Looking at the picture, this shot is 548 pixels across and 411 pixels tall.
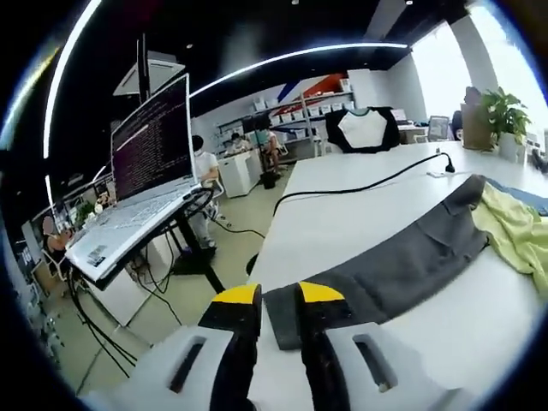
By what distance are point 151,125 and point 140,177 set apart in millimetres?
126

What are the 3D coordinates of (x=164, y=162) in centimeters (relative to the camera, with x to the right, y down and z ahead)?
(-23.7, -8.4, 30.5)

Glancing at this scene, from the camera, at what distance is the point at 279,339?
13.2 cm

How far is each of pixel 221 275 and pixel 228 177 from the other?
2.196 m

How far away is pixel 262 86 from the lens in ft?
14.563

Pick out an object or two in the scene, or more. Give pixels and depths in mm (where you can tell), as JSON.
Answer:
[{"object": "white table", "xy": [342, 197], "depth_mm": 401}, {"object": "yellow cloth", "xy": [514, 231]}]

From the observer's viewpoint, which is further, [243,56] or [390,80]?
[390,80]

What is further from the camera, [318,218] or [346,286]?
[318,218]

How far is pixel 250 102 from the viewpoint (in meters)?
4.680

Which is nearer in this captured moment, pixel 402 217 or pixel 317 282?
pixel 317 282

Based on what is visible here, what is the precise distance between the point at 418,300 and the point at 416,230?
0.423ft

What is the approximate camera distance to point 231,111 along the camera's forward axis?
15.956 feet

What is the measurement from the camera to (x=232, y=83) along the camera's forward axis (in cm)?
408.0

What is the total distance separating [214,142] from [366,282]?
594.2 cm

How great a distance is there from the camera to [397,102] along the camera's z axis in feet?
11.917

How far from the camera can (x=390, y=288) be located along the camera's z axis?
150 mm

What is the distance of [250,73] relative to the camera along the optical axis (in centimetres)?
377.2

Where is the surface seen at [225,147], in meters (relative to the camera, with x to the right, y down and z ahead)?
(-1.734, -1.754, 5.275)
